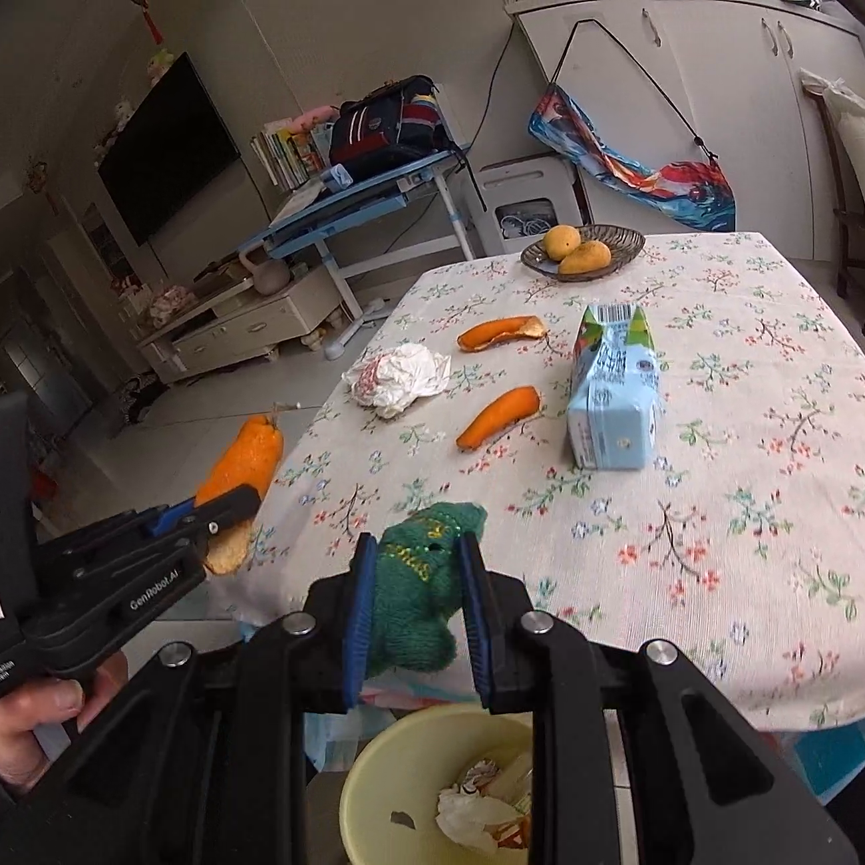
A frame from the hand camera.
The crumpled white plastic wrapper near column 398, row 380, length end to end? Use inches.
3.6 inches.
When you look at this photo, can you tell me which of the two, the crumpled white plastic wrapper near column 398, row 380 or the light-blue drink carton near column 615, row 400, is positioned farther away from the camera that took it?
The crumpled white plastic wrapper.
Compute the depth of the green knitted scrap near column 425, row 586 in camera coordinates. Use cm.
10.8 centimeters.
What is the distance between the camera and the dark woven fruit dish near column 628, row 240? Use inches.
15.3 inches.
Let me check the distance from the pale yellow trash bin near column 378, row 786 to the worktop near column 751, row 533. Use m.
0.382 meters.
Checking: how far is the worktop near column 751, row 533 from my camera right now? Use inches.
5.8 inches.
